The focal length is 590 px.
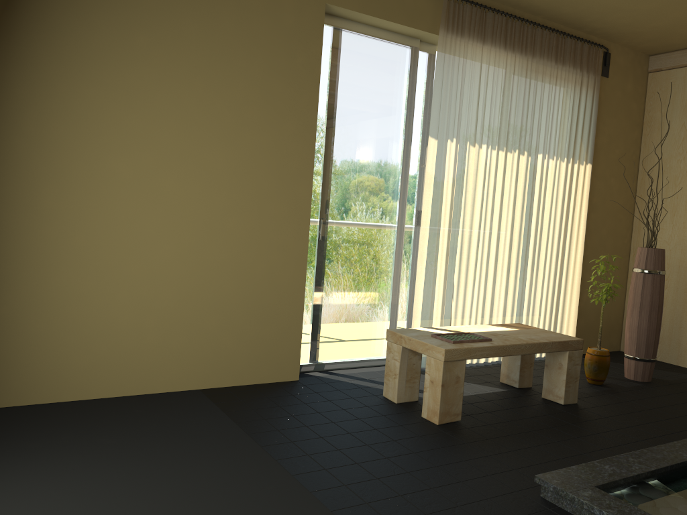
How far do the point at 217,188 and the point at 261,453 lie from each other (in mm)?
1488

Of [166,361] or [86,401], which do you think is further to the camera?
[166,361]

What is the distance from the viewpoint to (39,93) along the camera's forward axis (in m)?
2.84

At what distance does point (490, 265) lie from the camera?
4421 millimetres

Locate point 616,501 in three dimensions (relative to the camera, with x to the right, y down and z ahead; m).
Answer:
(1.00, 0.92, 2.17)

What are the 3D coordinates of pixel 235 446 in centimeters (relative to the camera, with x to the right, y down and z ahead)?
(-48, 87, 261)

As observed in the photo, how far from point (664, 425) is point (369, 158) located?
7.86ft

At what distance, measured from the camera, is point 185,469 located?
2.35 m

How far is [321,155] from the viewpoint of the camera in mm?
3851

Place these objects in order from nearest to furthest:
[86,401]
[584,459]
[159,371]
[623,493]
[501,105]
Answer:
[623,493], [584,459], [86,401], [159,371], [501,105]

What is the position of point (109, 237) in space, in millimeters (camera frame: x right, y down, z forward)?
(-1207, -55, 3061)

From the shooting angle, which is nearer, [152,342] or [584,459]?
[584,459]

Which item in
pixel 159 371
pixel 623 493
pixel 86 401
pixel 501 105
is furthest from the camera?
pixel 501 105

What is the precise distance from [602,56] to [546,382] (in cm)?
287

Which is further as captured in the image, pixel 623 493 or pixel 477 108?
pixel 477 108

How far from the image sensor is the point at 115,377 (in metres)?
3.14

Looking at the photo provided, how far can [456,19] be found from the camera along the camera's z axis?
4.07 meters

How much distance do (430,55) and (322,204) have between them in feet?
4.54

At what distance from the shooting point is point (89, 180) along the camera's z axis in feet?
9.81

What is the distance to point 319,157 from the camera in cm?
385

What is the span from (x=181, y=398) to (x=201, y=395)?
0.12m

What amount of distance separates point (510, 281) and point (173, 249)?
8.45ft

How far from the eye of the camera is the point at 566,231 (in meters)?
4.83
